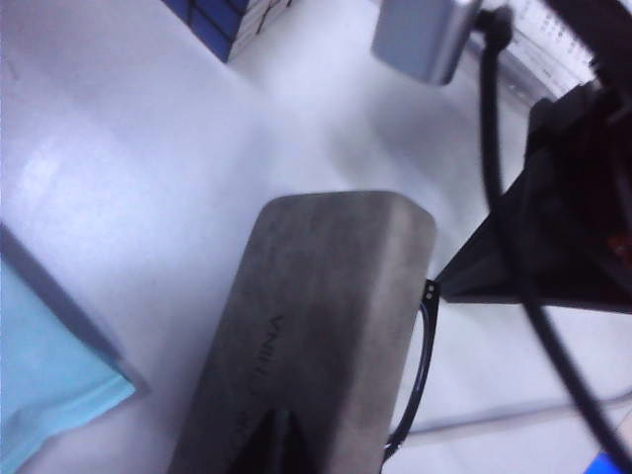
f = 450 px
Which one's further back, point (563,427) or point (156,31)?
Farther: point (563,427)
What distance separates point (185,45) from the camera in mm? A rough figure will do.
The depth is 177 mm.
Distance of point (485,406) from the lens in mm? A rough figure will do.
216 mm.
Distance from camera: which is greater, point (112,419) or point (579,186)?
Point (112,419) is farther.
